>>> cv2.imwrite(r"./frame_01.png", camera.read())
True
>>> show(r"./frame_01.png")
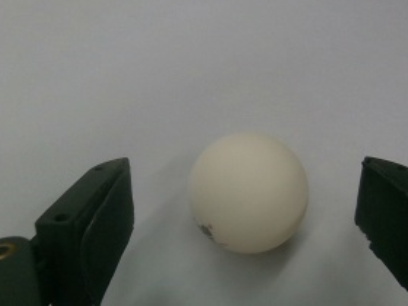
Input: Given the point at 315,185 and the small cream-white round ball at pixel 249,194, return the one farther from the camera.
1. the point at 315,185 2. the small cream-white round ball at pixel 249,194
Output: 1
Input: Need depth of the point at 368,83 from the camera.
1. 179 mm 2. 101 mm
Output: 1
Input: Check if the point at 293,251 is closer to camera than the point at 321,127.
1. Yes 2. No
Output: 1
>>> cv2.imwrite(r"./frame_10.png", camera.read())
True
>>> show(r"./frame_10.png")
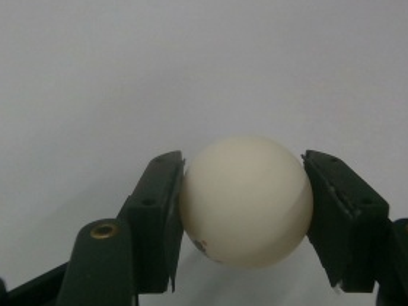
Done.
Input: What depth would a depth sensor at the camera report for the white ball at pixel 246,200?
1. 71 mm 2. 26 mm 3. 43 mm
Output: 1
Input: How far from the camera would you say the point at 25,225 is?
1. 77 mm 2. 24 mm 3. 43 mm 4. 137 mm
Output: 4
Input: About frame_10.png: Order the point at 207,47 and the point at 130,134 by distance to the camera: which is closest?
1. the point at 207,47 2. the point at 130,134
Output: 2
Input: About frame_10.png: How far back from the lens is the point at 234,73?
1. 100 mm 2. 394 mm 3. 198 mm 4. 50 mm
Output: 3
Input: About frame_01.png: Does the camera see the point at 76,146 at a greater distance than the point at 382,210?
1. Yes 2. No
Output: 1
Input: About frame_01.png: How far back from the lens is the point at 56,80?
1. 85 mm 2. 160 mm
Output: 2
